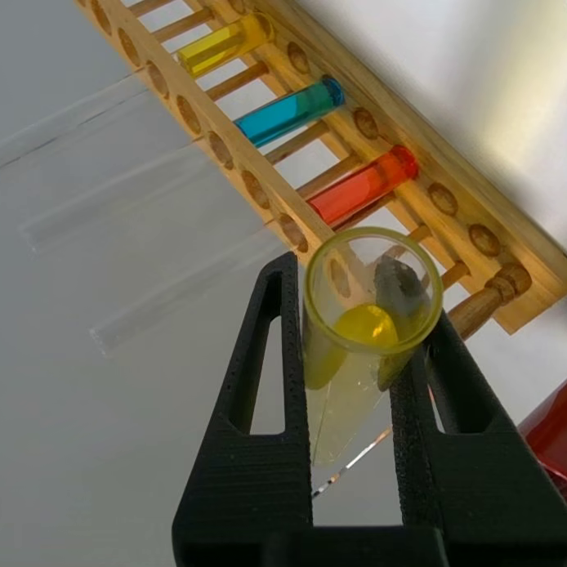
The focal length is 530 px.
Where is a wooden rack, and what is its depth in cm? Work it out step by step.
Location: (499, 256)
Edge pixels: (259, 215), (382, 84)
Apparent size = sqrt((382 - 259)**2 + (215 - 84)**2) = 180 px
Actual size ~ 9.2 cm
Distance = focal length * actual size / apparent size = 530 * 9.2 / 180 = 27.1 cm
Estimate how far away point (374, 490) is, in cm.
40.8
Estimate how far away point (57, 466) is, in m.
0.400
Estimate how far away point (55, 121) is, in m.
0.504
